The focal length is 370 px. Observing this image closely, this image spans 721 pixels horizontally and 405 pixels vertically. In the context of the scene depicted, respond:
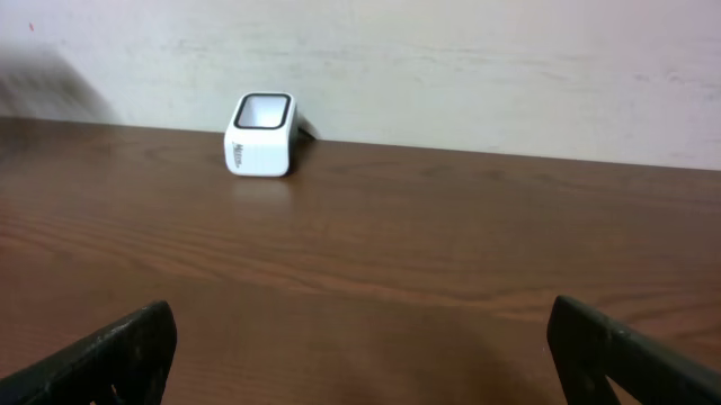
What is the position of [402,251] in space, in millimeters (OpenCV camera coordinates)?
(47, 52, 377)

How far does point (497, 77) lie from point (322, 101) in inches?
10.63

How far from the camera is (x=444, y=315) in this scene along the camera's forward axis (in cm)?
30.5

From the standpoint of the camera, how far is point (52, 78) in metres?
0.659

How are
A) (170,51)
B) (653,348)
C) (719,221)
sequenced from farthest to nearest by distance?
(170,51) → (719,221) → (653,348)

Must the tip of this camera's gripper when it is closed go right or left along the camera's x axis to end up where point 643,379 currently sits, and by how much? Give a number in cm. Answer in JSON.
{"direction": "right", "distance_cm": 5.2}

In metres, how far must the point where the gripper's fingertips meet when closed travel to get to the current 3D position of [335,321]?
0.215

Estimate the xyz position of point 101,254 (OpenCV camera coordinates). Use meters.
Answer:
(-0.260, 0.055, 0.370)

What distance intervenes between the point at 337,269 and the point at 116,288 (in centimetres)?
20.2

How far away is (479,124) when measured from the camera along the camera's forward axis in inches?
22.55

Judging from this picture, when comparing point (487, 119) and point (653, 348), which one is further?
point (487, 119)

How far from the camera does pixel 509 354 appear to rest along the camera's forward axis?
27.2 cm

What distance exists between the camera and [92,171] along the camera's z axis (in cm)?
52.8

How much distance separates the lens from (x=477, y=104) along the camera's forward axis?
0.557 m

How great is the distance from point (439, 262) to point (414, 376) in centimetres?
12.8

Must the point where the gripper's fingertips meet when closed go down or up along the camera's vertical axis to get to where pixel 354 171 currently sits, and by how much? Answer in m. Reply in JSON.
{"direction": "up", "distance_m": 0.077}

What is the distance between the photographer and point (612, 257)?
1.208ft

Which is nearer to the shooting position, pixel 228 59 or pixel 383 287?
pixel 383 287

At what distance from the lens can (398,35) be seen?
52.6 centimetres

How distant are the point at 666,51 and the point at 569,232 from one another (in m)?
0.301

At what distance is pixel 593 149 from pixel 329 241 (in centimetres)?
44.7

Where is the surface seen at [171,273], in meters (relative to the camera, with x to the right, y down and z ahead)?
(-0.176, 0.070, 0.346)

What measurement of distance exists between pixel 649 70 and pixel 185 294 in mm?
634

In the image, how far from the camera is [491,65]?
525 millimetres

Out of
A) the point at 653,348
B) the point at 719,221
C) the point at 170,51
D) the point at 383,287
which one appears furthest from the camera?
the point at 170,51

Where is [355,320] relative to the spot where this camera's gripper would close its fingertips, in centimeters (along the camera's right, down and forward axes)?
(-0.1, 6.3, 20.6)
